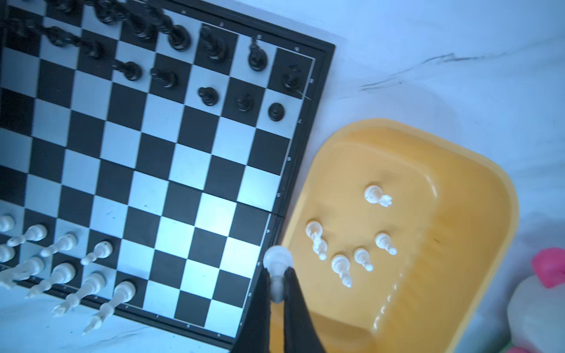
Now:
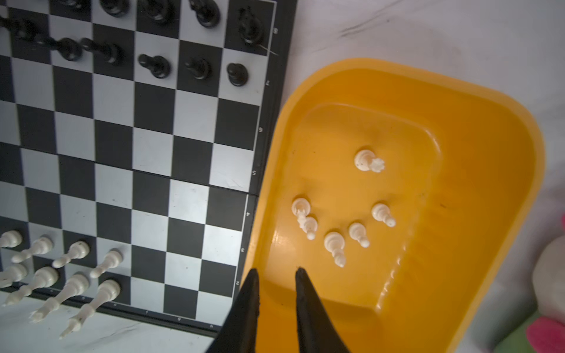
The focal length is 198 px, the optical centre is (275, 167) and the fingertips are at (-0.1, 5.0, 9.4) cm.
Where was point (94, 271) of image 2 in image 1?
[113, 272]
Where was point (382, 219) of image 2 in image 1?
[385, 247]
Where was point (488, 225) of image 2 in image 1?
[473, 261]
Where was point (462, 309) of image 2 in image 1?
[451, 333]
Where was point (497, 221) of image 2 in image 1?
[480, 259]
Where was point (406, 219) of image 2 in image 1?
[404, 249]
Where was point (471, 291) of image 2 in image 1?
[458, 317]
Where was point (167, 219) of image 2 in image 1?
[193, 228]
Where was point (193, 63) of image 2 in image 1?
[243, 99]
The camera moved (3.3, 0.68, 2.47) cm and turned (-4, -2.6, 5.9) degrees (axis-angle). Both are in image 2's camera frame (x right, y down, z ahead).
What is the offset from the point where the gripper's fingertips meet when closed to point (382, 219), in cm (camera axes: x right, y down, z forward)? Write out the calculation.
Same point in image 1: (385, 247)
Lens distortion: small
Without the rotation = (385, 247) rotated by (4, 2.6, -5.9) degrees = (401, 221)
Disparity in x = 401 - 382 = 19 px
Pixels from centre = 401 - 275 = 126 px
Depth = (focal length * move right - pixels from centre * move ahead) / disparity = (198 * 3.3 - 126 * 2.47) / 19 = (653.4 - 311.22) / 19 = 342.18 / 19 = 18.0 cm
Right of the camera ~ 9.8 cm
Down from the camera ~ 4.4 cm
Offset = (right, down, depth) - fingertips = (9.8, 4.4, 18.0) - (-0.1, 5.0, 9.4) = (9.9, -0.6, 8.6) cm
Between the fingers? no
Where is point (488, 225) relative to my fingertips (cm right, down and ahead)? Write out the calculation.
Same point in image 1: (473, 261)
Lens distortion: small
Without the rotation = (473, 261) rotated by (4, 2.6, -5.9) degrees = (494, 227)
Disparity in x = 494 - 488 = 6 px, too small to triangulate
Depth ~ 13.7 cm
Right of the camera ~ 14.8 cm
Down from the camera ~ 3.8 cm
Offset = (right, down, depth) - fingertips = (14.8, 3.8, 13.7) - (-0.1, 5.0, 9.4) = (14.9, -1.2, 4.3) cm
Between the fingers? no
